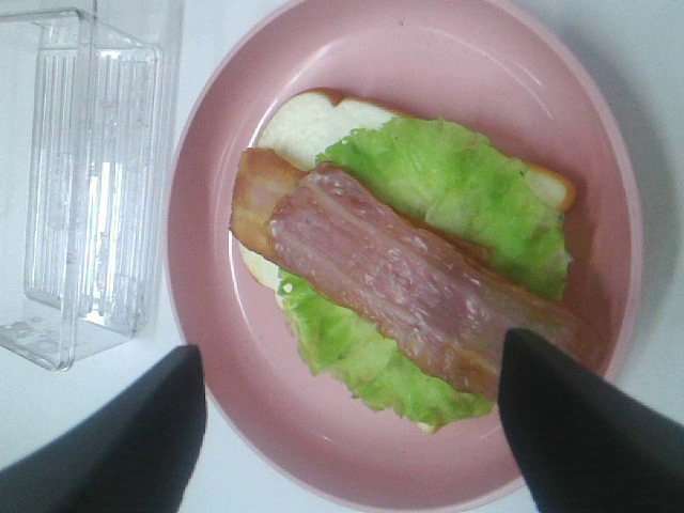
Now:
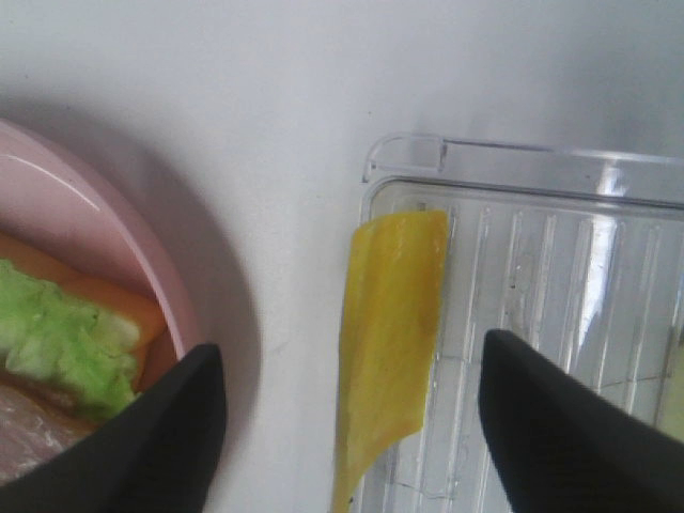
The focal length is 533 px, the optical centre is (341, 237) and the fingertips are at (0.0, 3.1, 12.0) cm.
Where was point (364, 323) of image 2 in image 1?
out of view
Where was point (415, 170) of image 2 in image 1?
out of view
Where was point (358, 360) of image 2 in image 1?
out of view
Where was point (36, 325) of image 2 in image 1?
[456, 184]
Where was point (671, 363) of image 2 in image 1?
out of view
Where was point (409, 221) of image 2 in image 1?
out of view
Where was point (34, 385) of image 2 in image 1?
[453, 237]
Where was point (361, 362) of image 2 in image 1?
out of view
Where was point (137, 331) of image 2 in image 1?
[563, 190]
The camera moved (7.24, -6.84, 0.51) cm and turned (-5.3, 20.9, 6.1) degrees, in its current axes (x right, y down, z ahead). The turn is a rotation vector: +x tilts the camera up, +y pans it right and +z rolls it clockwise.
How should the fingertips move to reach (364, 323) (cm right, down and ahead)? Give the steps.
Match in image 1: out of view, so can't triangulate
Depth ≈ 14.3 cm
Right of the camera = (x − centre x) × depth / focal length = (364 − 341) × 14.3 / 533 = 0.6 cm
Down from the camera = (y − centre y) × depth / focal length = (323 − 237) × 14.3 / 533 = 2.3 cm
Offset = (right, down, depth) − fingertips = (0.6, 2.3, 14.3) − (0.0, 3.1, 12.0) = (0.6, -0.8, 2.3) cm
If I closed now, would that point be between the fingertips? no
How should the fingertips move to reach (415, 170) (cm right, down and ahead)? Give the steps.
Match in image 1: out of view, so can't triangulate
Depth ≈ 19.0 cm
Right of the camera = (x − centre x) × depth / focal length = (415 − 341) × 19.0 / 533 = 2.6 cm
Down from the camera = (y − centre y) × depth / focal length = (170 − 237) × 19.0 / 533 = -2.4 cm
Offset = (right, down, depth) − fingertips = (2.6, -2.4, 19.0) − (0.0, 3.1, 12.0) = (2.6, -5.5, 7.0) cm
If I closed now, would that point be between the fingertips? no
